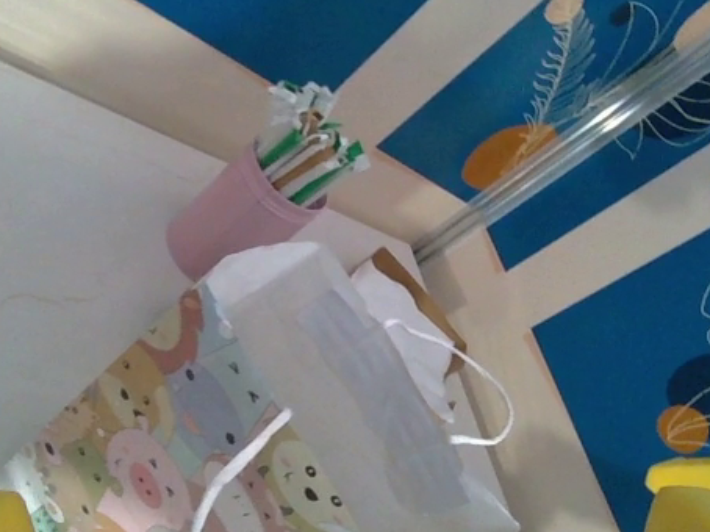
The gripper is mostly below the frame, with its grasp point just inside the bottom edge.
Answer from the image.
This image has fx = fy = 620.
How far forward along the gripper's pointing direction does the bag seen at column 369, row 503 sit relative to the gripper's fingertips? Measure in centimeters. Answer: 23.9 centimeters.
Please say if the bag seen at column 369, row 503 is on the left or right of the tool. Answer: Right.
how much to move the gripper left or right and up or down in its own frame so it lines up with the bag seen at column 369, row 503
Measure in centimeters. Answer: Right: 2.5 centimeters / down: 23.3 centimeters.
